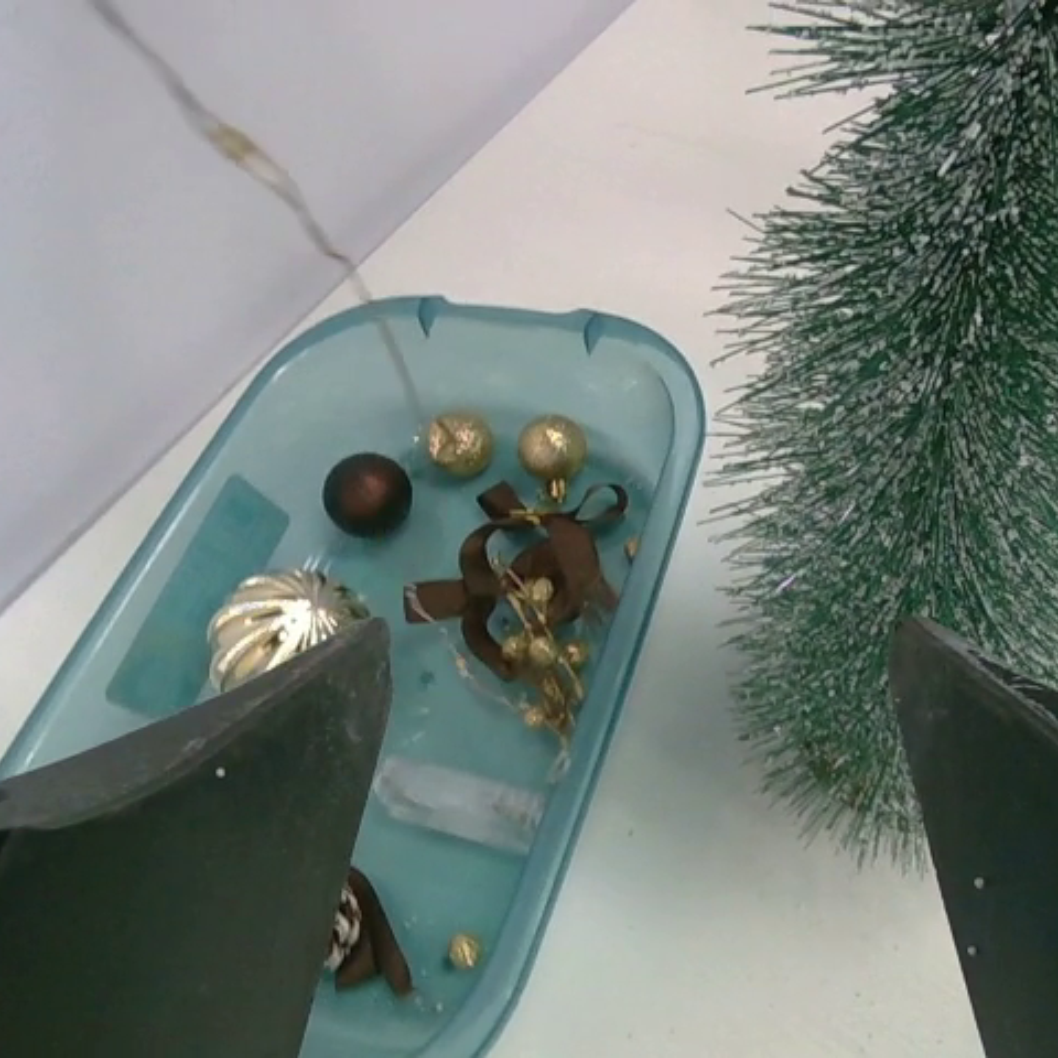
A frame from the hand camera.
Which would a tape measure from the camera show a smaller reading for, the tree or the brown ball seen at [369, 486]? the tree
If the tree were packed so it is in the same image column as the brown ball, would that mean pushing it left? yes
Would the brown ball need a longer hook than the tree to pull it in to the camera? yes
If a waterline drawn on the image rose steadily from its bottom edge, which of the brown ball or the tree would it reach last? the tree
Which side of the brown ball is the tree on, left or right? right
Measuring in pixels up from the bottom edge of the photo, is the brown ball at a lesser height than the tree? yes
